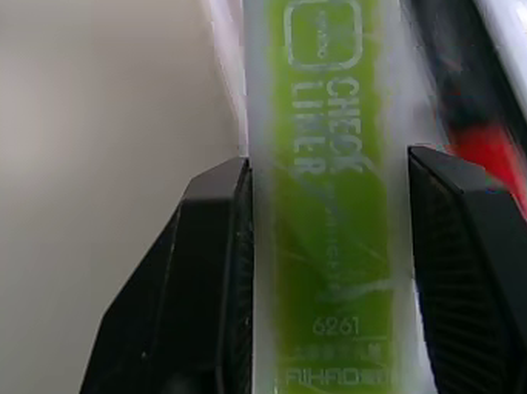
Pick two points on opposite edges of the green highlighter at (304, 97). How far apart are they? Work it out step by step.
True span ≈ 2.1 cm
Edge pixels: (248, 100), (390, 94)
Span in the image = sqrt((390 - 248)^2 + (100 - 94)^2) = 142 px
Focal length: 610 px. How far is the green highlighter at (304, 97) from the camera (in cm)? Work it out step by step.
Distance = focal length * true span / span in the image = 610 * 2.1 / 142 = 9.0 cm
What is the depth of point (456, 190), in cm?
7.6
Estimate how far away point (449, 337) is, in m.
0.07
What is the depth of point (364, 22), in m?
0.09
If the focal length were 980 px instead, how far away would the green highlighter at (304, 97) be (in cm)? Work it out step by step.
Distance = focal length * true span / span in the image = 980 * 2.1 / 142 = 14.5 cm
